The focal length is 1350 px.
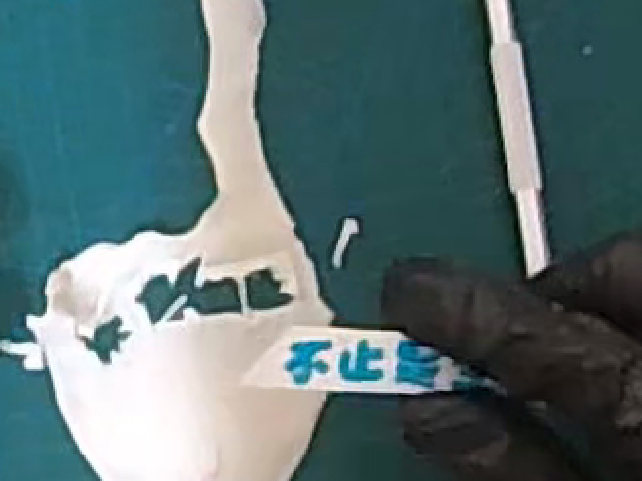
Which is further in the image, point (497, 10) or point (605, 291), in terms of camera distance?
point (497, 10)

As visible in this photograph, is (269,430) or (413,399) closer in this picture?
(413,399)

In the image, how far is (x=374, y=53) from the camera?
0.364 m

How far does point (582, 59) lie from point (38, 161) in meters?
0.148

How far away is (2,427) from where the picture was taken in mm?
340

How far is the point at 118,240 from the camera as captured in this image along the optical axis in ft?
1.150

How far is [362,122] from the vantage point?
362mm

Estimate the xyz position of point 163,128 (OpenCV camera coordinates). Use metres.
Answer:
(-0.042, -0.030, 0.358)

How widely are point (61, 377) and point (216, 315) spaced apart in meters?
0.043

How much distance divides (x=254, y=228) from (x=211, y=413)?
4.9 cm

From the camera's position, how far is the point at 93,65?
359mm

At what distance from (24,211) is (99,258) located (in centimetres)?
2.5

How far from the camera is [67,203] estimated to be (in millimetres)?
354

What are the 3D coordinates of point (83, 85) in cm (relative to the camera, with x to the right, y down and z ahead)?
(-6.4, -4.2, 35.8)

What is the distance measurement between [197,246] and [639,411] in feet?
0.423

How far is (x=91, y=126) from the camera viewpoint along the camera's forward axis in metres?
0.357

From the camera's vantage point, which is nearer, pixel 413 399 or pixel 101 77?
pixel 413 399

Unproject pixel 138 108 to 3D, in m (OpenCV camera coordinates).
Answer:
(-0.049, -0.035, 0.358)

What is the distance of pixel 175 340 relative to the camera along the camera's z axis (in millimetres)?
350

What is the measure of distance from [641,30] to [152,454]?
171 millimetres

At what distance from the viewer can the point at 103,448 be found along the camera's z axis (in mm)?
344
